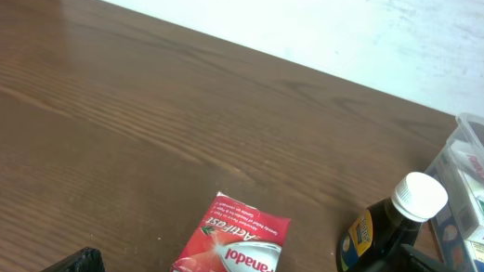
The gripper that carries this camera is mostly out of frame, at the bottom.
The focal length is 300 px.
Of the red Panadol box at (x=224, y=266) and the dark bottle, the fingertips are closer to the red Panadol box.
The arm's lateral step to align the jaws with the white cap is 0.122 m to the right.
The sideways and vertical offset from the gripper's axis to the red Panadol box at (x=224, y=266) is 0.011 m to the left and 0.095 m down.
